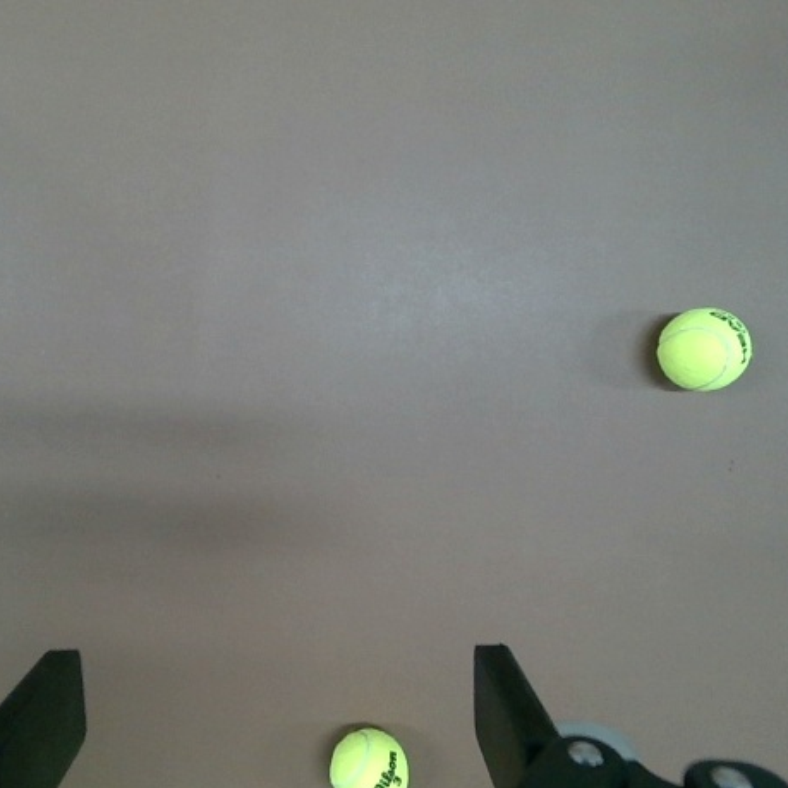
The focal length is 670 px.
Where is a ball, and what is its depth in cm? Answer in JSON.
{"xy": [706, 351], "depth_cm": 50.8}
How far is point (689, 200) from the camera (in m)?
0.541
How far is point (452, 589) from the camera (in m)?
0.585
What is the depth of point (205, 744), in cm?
60.5
